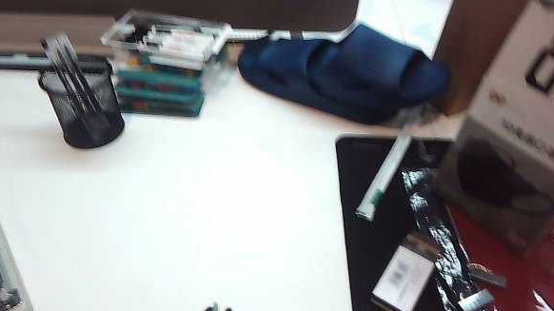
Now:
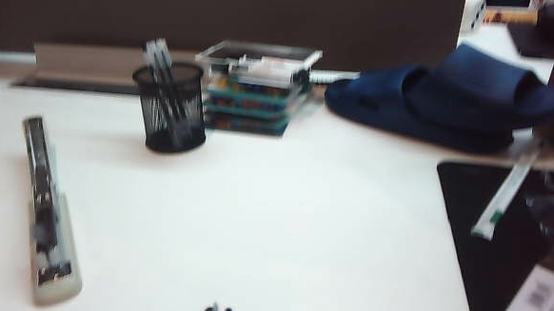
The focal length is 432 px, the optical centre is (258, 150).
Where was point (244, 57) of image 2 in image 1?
[153, 30]
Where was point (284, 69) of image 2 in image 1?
[195, 46]
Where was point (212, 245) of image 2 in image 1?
[144, 252]
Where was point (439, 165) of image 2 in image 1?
[336, 142]
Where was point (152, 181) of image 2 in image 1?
[79, 184]
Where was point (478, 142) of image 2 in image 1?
[370, 114]
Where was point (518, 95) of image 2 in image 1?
[403, 77]
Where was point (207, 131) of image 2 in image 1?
[125, 116]
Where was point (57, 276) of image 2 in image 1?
[9, 306]
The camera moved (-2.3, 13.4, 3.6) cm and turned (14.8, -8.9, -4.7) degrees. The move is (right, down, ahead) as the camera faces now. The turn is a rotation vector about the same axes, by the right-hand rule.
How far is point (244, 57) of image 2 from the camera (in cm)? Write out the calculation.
Match in image 1: (153, 30)
Lens distortion: small
Corrected for the turn = (153, 30) rotated by (-14.8, 8.9, 4.7) degrees = (230, 141)
Parallax in y = 141 - 57 = 84 px
Pixels from centre = 141 - 150 = -9 px
Depth = (focal length × move down - pixels from centre × move ahead) / parallax = (432 × 13.4 - (-9) × 3.6) / 84 = (5788.8 - (-32.4)) / 84 = 5821.2 / 84 = 69.3 cm
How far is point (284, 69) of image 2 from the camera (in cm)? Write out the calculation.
Match in image 1: (195, 46)
Lens distortion: small
Corrected for the turn = (195, 46) rotated by (-14.8, 8.9, 4.7) degrees = (268, 158)
Parallax in y = 158 - 69 = 89 px
Pixels from centre = 158 - 150 = 8 px
Depth = (focal length × move down - pixels from centre × move ahead) / parallax = (432 × 13.4 - 8 × 3.6) / 89 = (5788.8 - 28.8) / 89 = 5760 / 89 = 64.7 cm
